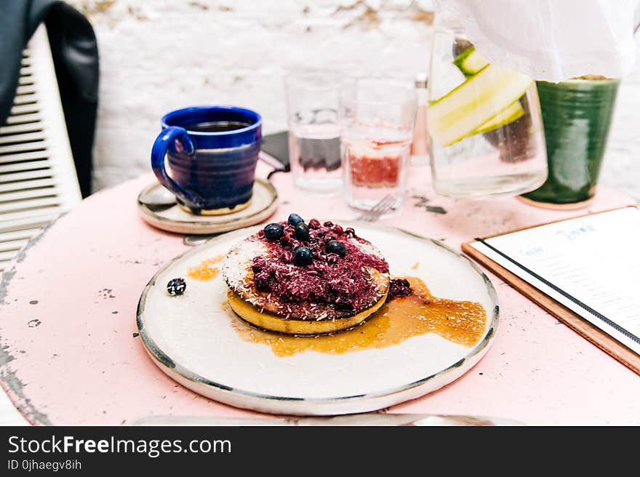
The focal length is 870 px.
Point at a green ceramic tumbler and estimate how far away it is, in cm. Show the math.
Pixel: (574, 138)
Edge pixels: (561, 206), (586, 77)
Span in the image = sqrt((586 - 561)^2 + (206 - 77)^2) = 131 px
True span ≈ 12.7 cm
Distance from the camera = focal length * true span / span in the image = 870 * 12.7 / 131 = 84.3 cm
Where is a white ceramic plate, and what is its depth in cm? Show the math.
Pixel: (309, 373)
Edge pixels: (146, 344), (495, 329)
Span in the image = sqrt((495 - 146)^2 + (344 - 329)^2) = 349 px
True span ≈ 25.2 cm
Distance from the camera = focal length * true span / span in the image = 870 * 25.2 / 349 = 62.8 cm
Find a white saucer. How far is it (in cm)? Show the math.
Pixel: (212, 222)
Edge pixels: (143, 219), (277, 206)
Span in the image = sqrt((277 - 143)^2 + (219 - 206)^2) = 135 px
True span ≈ 12.7 cm
Distance from the camera = focal length * true span / span in the image = 870 * 12.7 / 135 = 81.8 cm
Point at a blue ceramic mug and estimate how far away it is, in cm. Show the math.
Pixel: (208, 157)
Edge pixels: (196, 214), (220, 106)
Span in the image = sqrt((220 - 196)^2 + (214 - 106)^2) = 111 px
True span ≈ 10.3 cm
Distance from the camera = focal length * true span / span in the image = 870 * 10.3 / 111 = 80.7 cm
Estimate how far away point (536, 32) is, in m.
0.67
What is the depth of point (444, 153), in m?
0.83
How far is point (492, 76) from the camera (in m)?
0.77
